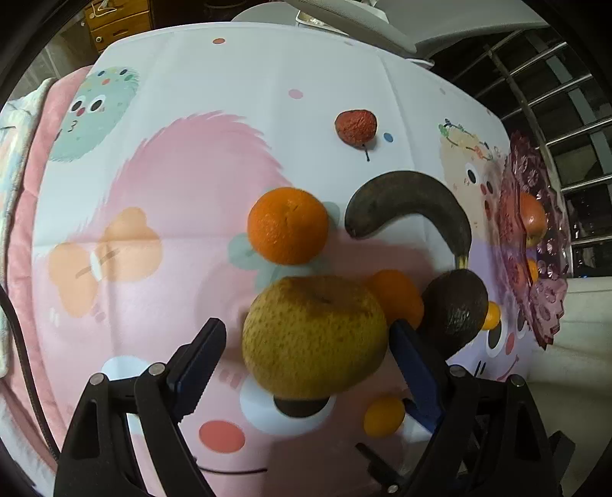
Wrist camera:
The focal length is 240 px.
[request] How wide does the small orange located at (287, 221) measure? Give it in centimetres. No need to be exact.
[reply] 4
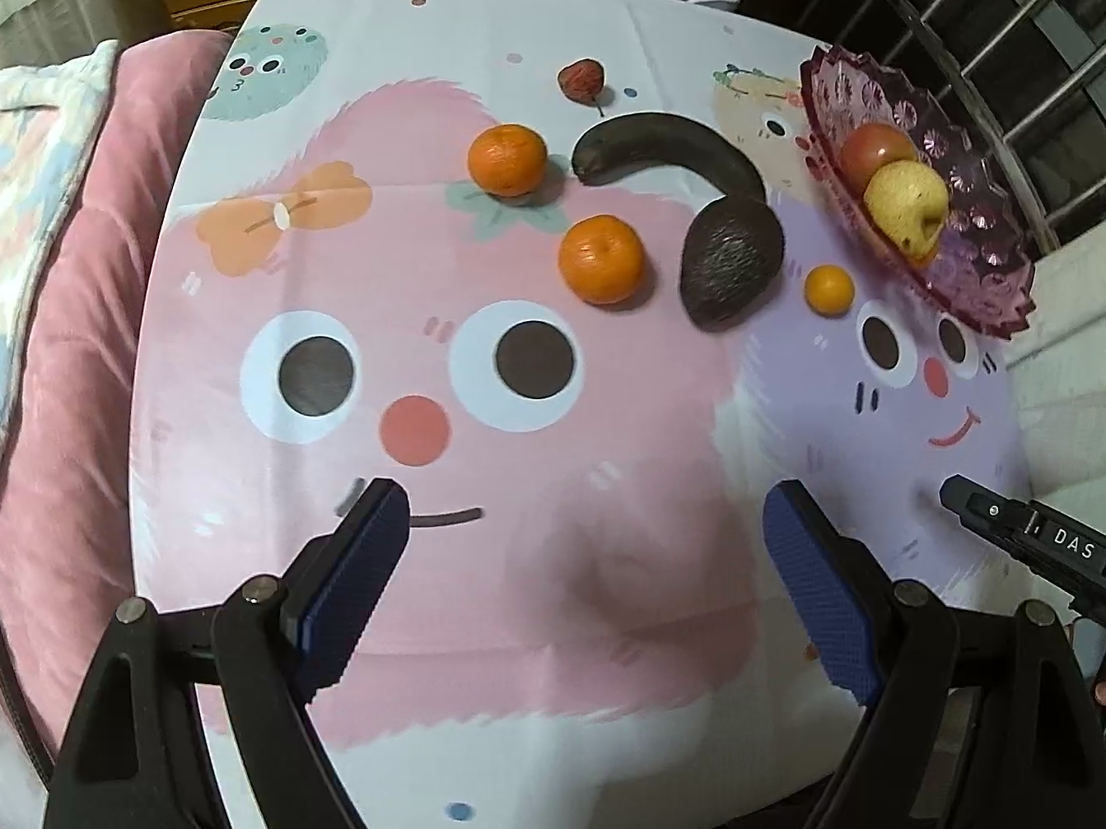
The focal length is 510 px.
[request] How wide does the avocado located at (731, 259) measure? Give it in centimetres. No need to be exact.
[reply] 5
